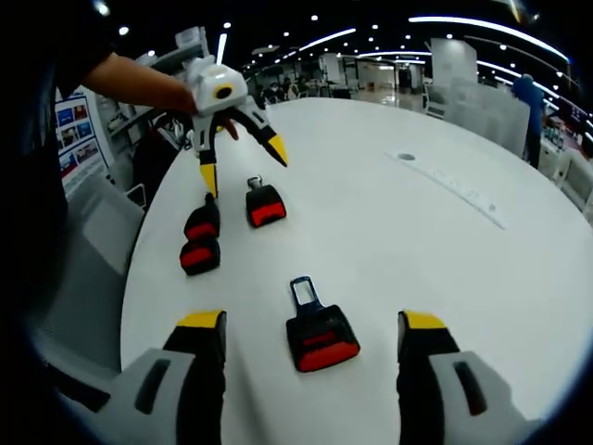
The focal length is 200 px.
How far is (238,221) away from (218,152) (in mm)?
454

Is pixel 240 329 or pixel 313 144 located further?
pixel 313 144

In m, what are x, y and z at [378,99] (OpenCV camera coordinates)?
(2.150, -3.642, 4.438)

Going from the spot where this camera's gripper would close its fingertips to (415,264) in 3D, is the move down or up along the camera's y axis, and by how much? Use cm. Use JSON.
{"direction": "up", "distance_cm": 2.1}

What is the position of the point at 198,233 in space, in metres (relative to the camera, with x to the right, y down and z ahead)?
(-0.146, 0.009, 0.245)

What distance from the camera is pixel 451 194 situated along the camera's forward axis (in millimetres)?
260

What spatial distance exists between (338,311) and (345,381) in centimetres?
6.2

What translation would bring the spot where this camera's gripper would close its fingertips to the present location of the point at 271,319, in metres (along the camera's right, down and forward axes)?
(-0.035, 0.026, 0.043)

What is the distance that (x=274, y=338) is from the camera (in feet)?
0.502

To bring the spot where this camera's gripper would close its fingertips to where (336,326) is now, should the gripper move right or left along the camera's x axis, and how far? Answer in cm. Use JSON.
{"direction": "right", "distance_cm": 2.0}

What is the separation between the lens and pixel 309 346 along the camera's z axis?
11.9cm

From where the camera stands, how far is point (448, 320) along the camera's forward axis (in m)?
0.130

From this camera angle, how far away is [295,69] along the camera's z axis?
483.6 cm

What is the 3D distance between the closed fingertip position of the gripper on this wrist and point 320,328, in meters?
0.016

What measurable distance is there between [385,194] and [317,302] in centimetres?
20.5

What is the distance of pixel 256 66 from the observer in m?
4.798

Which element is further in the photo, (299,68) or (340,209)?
(299,68)

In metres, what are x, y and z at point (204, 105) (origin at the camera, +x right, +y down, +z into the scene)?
(-0.131, -0.160, 0.197)

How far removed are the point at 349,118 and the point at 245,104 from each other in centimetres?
57.5

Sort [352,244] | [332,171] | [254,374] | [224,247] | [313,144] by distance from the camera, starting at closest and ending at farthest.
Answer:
[254,374]
[352,244]
[224,247]
[332,171]
[313,144]

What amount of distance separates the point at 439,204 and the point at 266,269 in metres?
0.266

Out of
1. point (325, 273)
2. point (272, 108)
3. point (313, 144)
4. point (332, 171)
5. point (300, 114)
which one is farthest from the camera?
point (272, 108)

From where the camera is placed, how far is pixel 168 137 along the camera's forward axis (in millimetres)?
879

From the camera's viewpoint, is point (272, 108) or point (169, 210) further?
point (272, 108)

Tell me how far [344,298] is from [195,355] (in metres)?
0.147

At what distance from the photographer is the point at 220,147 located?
2.101 ft

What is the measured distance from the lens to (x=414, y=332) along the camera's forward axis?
0.065m
